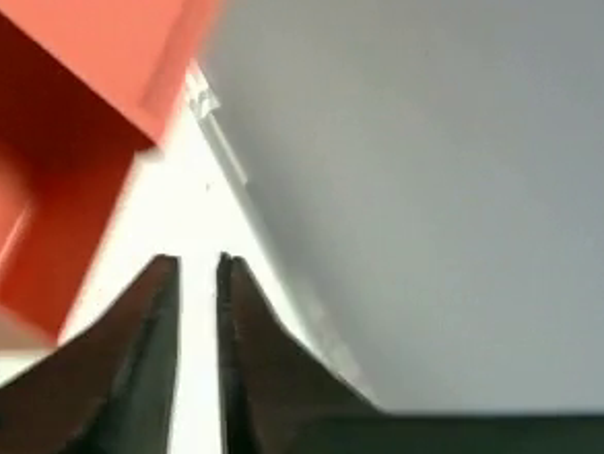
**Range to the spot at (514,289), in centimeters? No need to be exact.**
62

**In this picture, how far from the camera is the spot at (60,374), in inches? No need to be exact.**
3

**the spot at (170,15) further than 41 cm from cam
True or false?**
False

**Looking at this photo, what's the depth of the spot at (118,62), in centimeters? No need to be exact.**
28

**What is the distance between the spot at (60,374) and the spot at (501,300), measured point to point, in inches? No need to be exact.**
22

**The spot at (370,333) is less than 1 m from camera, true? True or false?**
True

